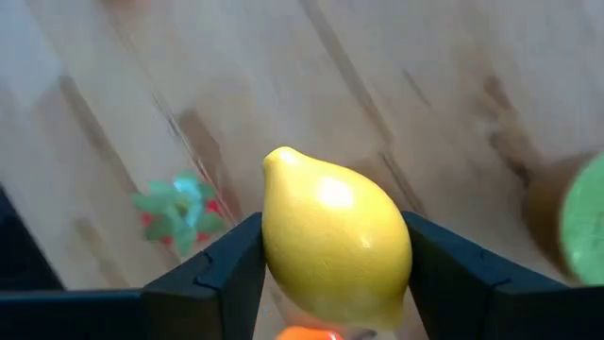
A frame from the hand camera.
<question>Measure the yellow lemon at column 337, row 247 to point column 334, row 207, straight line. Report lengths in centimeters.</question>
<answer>1.1</answer>
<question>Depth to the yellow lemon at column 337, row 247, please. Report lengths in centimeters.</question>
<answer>7.8</answer>
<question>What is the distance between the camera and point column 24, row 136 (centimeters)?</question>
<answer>17.7</answer>
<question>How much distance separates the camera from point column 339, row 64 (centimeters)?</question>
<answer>12.6</answer>
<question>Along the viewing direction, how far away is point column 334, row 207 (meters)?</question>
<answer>0.082</answer>
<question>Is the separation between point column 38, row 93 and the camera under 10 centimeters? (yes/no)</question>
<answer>No.</answer>
